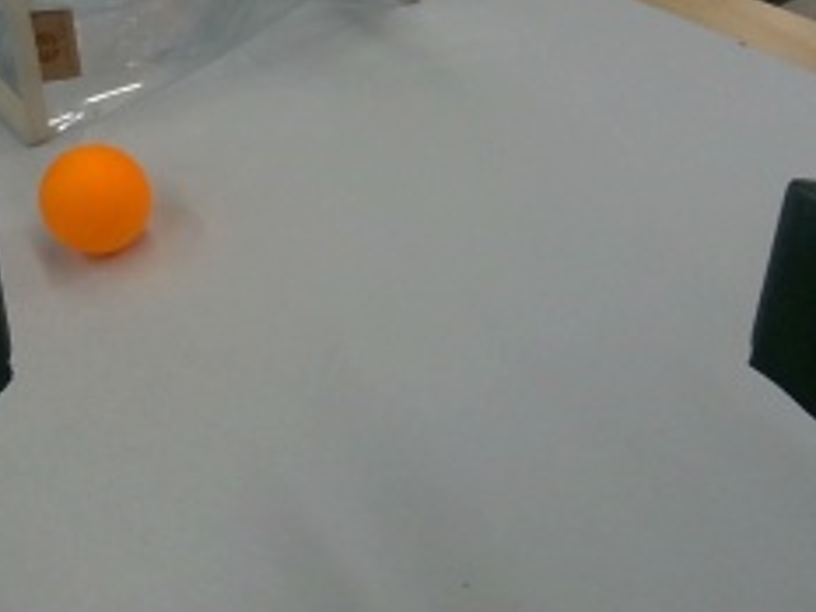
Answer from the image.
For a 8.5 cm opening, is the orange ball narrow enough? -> yes
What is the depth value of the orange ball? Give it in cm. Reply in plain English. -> It's roughly 26.8 cm from the lens.
